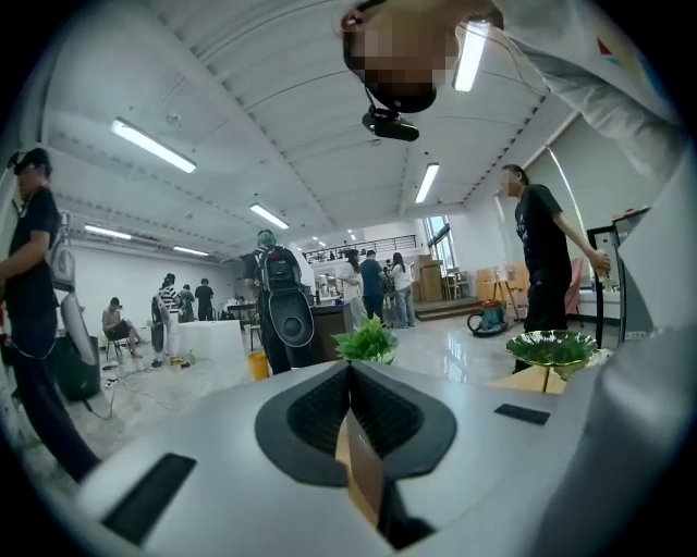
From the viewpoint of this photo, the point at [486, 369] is 1.12 meters away.
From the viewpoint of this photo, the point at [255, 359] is 1.52 meters away.
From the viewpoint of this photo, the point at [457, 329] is 2.45 meters away.
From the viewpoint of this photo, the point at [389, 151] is 2.09 meters away.
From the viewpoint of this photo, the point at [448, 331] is 2.46 meters away.
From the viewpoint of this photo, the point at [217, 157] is 1.57 meters away.
